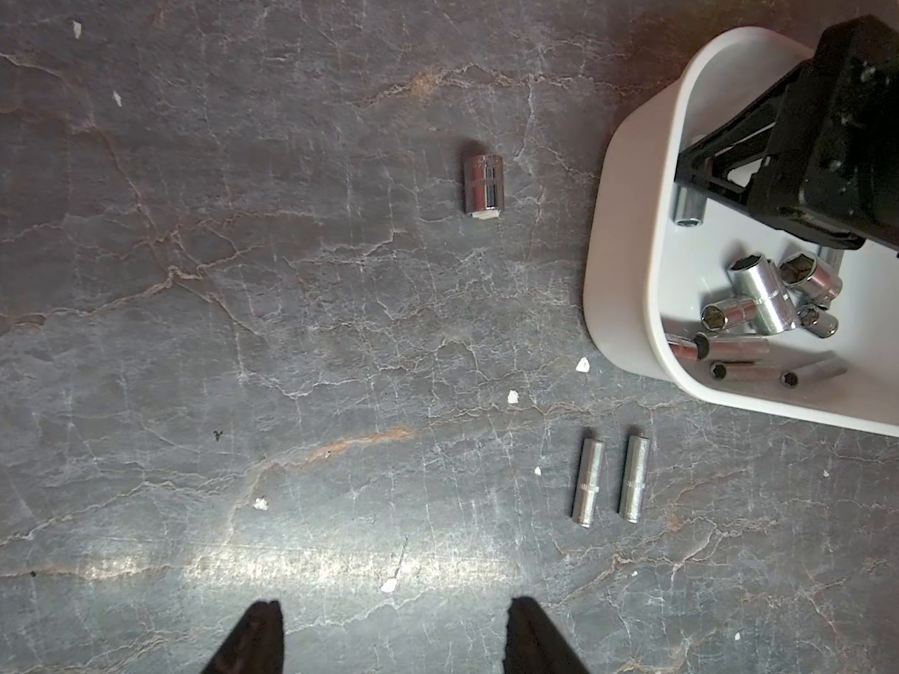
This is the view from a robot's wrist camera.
Shifting my gaze from the slim socket at pixel (591,453) to the short socket at pixel (756,277) in this shot, do my eyes move left or right? right
Would a robot that believes the short socket at pixel (756,277) is further right than the slim socket at pixel (591,453) in this view be mistaken? no
